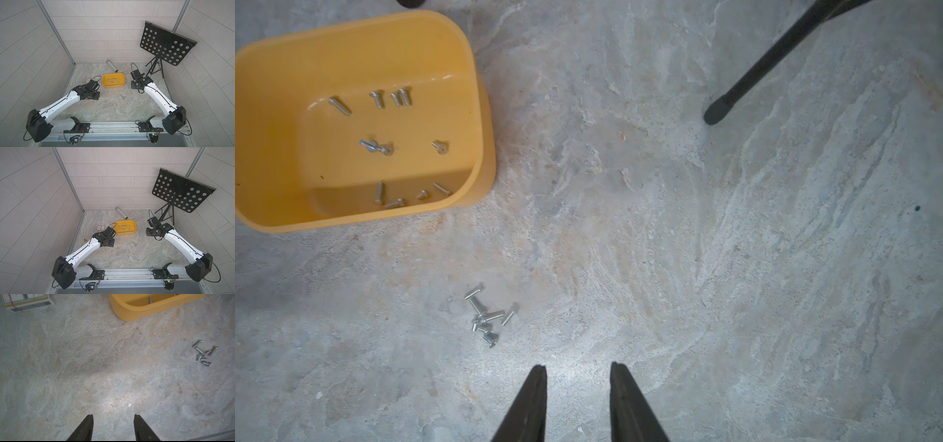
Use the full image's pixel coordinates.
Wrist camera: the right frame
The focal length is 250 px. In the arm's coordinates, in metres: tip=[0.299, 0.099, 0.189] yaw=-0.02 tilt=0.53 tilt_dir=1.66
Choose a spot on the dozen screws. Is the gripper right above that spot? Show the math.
Dozen screws: pixel (374, 147)
Spot straight below the gripper: (590, 292)
Gap right in the picture: about -0.247 m
Gap up in the picture: about 0.152 m
Picture right, in the arm's axes = (cos(yaw), sin(yaw)) = (cos(-0.02), sin(-0.02)) = (1.000, -0.020)
Picture up, in the arm's axes = (-sin(yaw), cos(yaw)) = (0.020, 1.000)
Move = gap right * picture right + gap up * picture up = -0.247 * (1.000, -0.020) + 0.152 * (0.020, 1.000) = (-0.244, 0.157) m
Goal = tip + move = (0.299, 0.099) + (-0.244, 0.157) = (0.055, 0.256) m
Length of the move = sqrt((-0.244)^2 + 0.157^2) = 0.290 m
Lined up (within 0.02 m)? 0.290 >= 0.02, so no
